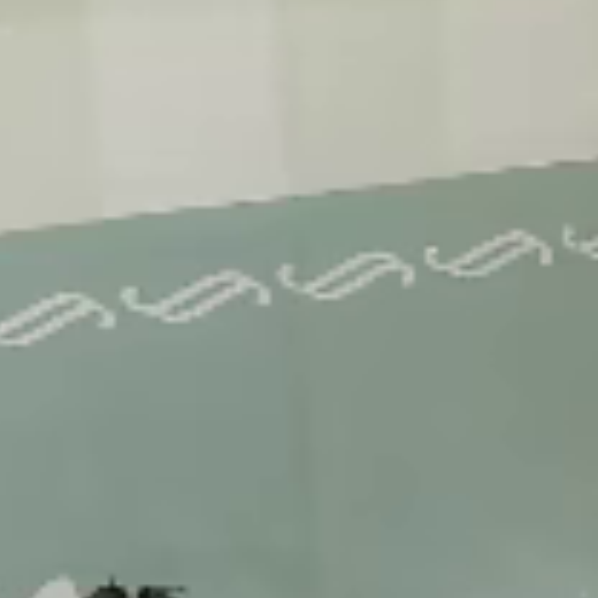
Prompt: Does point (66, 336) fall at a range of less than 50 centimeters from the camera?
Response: Yes

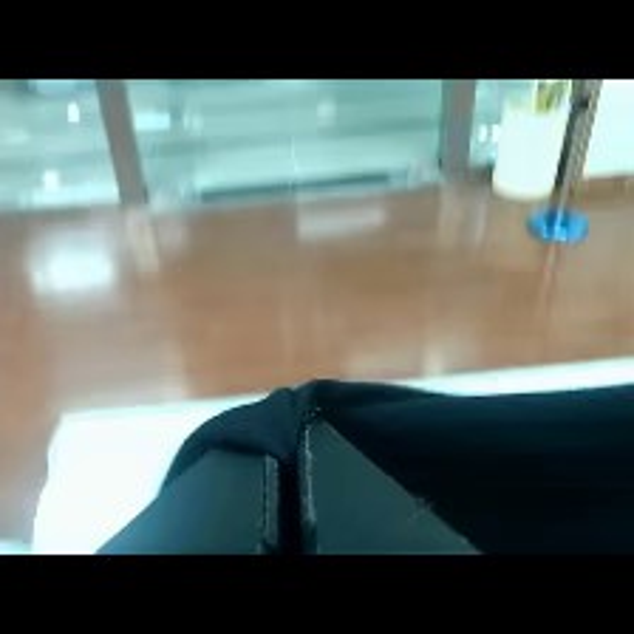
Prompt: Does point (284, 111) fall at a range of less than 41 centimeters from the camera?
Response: No

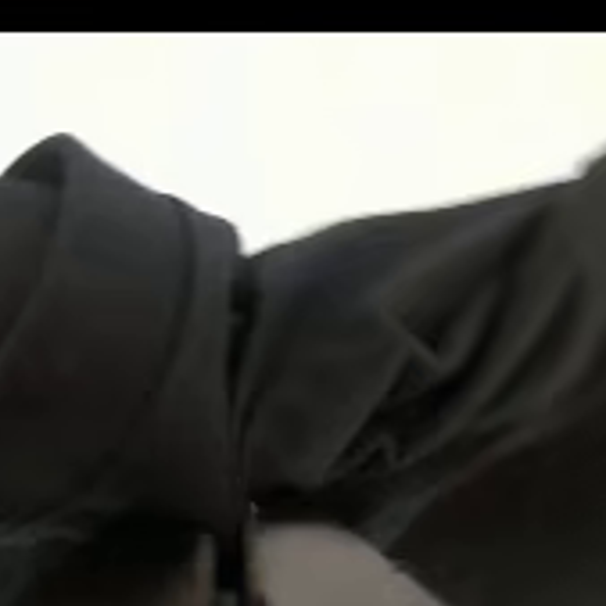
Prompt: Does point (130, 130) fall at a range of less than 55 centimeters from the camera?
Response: Yes

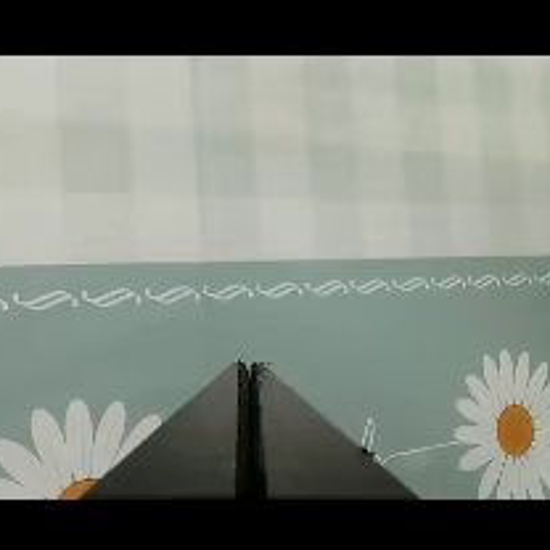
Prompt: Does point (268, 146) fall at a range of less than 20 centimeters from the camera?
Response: No

